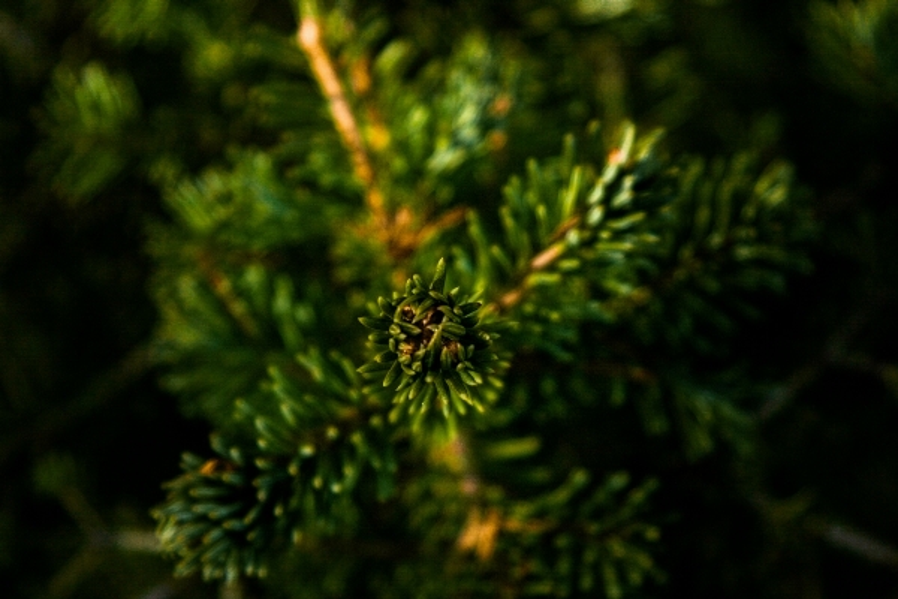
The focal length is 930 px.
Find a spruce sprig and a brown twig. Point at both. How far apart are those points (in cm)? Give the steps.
Spruce sprig: at (431, 345), depth ≈ 17.2 cm
Brown twig: at (340, 113), depth ≈ 24.0 cm
Difference in the image plane ≈ 6.2 cm
Depth difference = 24.0 - 17.2 = 6.8 cm
Distance = √(difference in the image plane² + depth difference²) = √(6.2² + 6.8²) = 9.2 cm
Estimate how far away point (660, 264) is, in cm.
23.3
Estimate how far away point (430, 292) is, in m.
0.173
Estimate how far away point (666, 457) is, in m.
0.295
